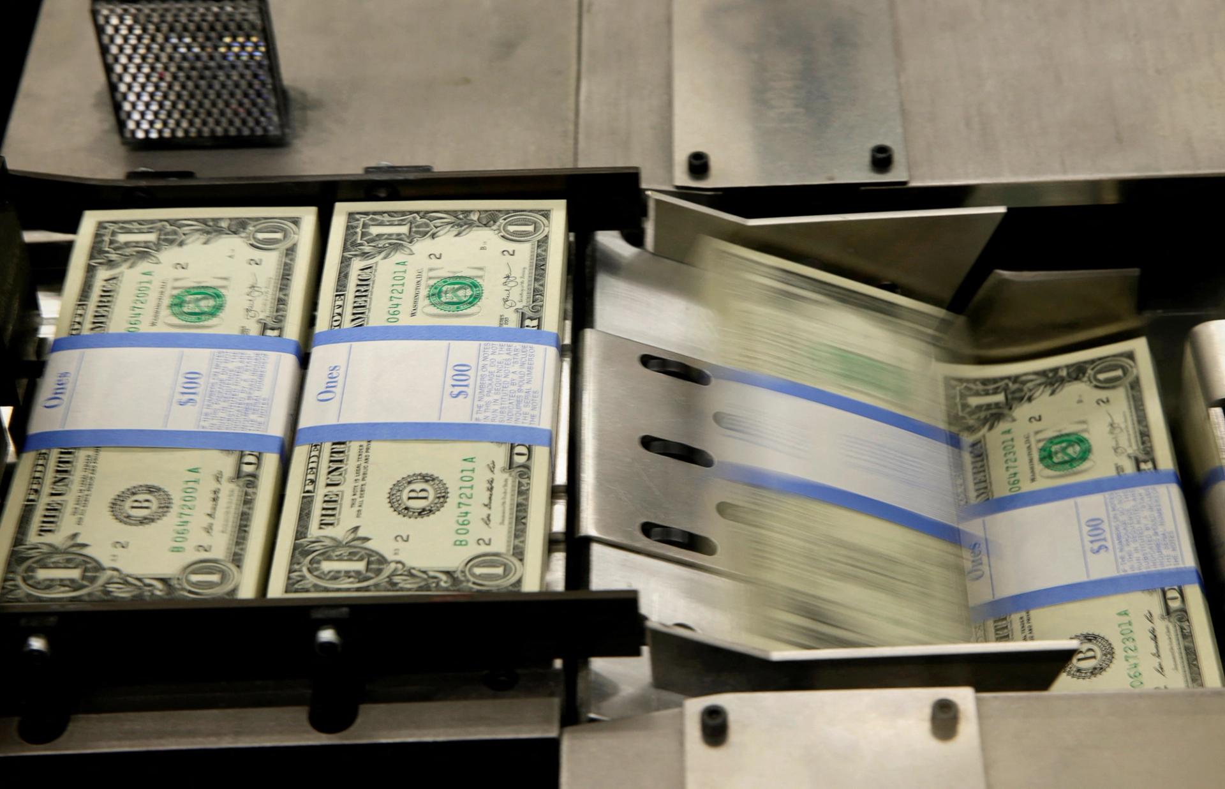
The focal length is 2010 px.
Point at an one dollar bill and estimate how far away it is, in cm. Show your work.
Location: (427, 480)
Edges: (393, 591), (467, 205)
Apparent size = sqrt((467 - 393)**2 + (591 - 205)**2) = 393 px
Actual size ~ 10.8 cm
Depth = focal length * actual size / apparent size = 2010 * 10.8 / 393 = 55.2 cm
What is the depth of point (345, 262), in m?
0.60
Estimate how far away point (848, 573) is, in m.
0.56
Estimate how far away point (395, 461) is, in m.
0.56
